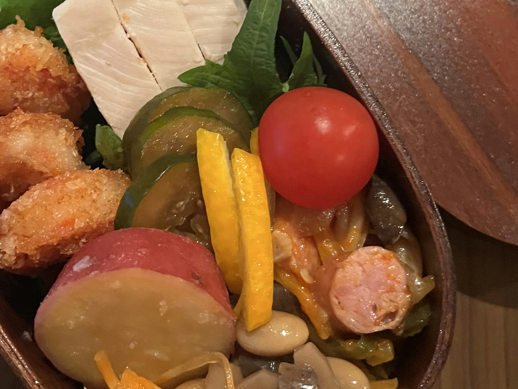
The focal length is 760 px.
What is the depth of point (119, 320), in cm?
16.4
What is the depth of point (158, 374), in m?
0.171
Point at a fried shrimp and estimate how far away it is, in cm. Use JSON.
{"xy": [0, 84], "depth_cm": 18.5}
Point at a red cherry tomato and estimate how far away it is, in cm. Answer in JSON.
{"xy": [318, 147], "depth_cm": 16.2}
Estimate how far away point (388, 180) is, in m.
0.179
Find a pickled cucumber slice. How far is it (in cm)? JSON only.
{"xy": [190, 101], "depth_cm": 18.1}
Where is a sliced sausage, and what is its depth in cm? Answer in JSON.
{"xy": [365, 291], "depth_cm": 16.4}
